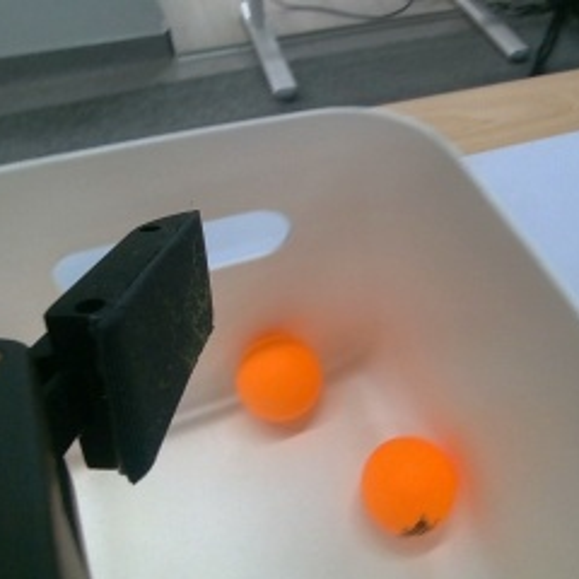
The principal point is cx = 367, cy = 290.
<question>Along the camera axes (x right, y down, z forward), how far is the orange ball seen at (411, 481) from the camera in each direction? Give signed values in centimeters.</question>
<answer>1.8, 7.9, 21.5</answer>
